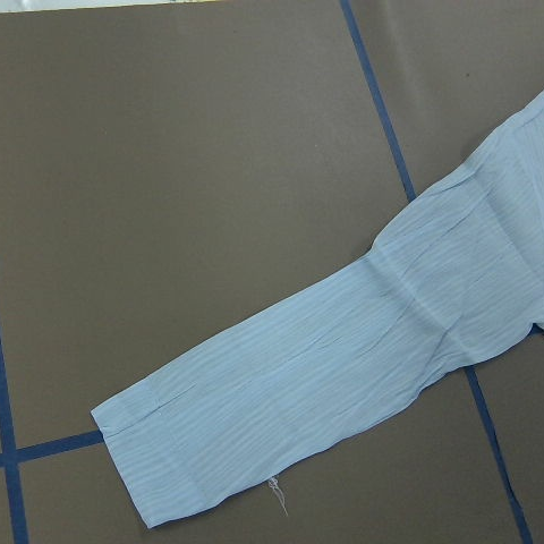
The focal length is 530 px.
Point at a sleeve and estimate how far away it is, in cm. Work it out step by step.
Pixel: (447, 289)
Edge pixels: (300, 293), (386, 418)
Apparent span = √((386 - 300)² + (418 - 293)²) = 152 px
Physical span ≈ 13.1 cm
Distance from the camera = focal length × physical span / apparent span = 530 × 13.1 / 152 = 45.7 cm
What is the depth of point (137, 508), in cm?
40.0
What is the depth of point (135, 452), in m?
0.41
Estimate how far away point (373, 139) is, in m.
0.54
